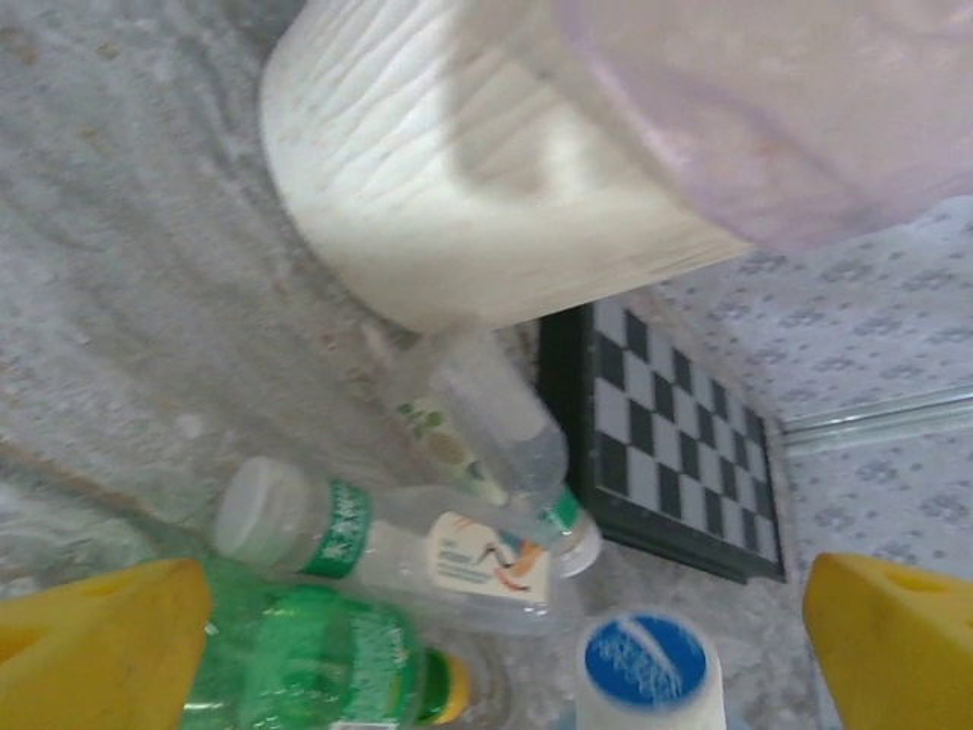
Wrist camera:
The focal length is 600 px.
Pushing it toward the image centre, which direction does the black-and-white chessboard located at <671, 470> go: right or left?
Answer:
left
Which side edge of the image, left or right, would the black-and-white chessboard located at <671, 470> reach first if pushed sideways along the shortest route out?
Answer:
right
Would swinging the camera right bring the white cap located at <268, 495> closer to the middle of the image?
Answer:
no
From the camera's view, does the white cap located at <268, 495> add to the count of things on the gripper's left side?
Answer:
yes
